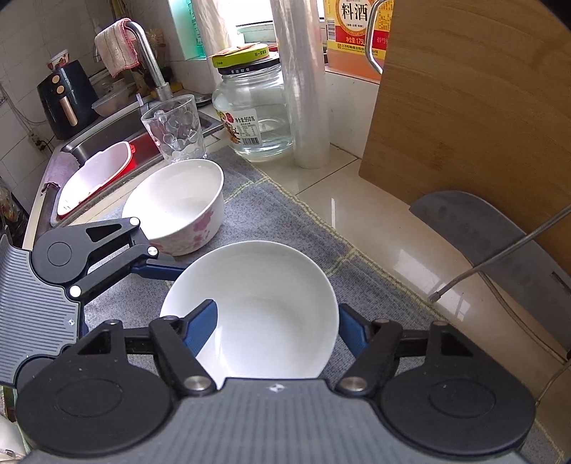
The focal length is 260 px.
> So how far is the flowered bowl located at (178, 205) from the point at (158, 117), in cm? Answer in JSON.
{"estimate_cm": 12.4}
> What depth would a depth sensor at the camera report for the flowered bowl located at (178, 205), in cm? Answer in JSON.
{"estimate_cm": 29.5}
> distance from camera to the point at (224, 75), in cm? Answer in JSON.
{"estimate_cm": 28.4}
> How far away does the point at (462, 93) sit from the point where this was shot, in cm? Answer in JSON.
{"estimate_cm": 12.1}
> Which has the larger depth value, the point at (506, 233) or the point at (319, 246)? Answer in JSON.
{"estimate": "point at (319, 246)"}
> What is the distance between the camera and the point at (177, 101), in cm? Answer in JSON.
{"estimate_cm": 34.6}
> How much distance separates the camera from the point at (158, 117), in cm? Answer in JSON.
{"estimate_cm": 29.5}
